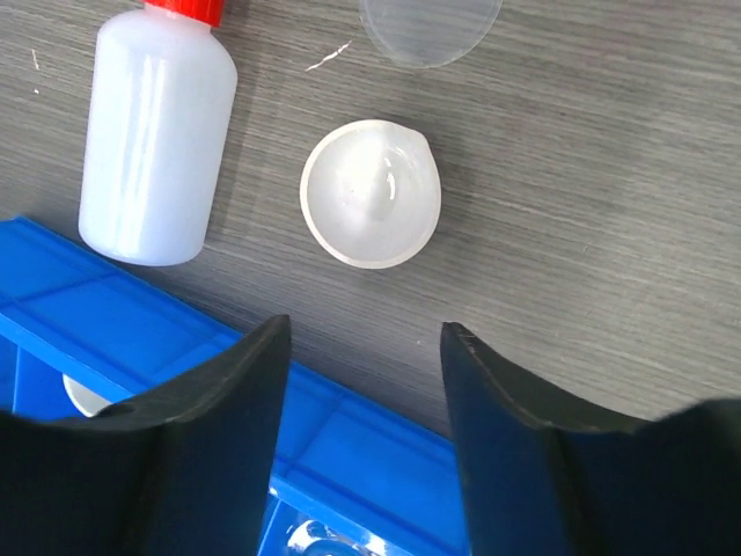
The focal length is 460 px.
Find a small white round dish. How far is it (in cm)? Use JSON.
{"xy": [372, 196], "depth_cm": 20.8}
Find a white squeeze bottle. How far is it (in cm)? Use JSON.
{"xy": [166, 75], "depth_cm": 18.9}
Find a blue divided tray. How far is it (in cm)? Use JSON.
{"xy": [364, 483], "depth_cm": 19.3}
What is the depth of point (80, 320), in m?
0.225
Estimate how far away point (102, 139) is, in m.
0.202
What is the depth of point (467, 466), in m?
0.110
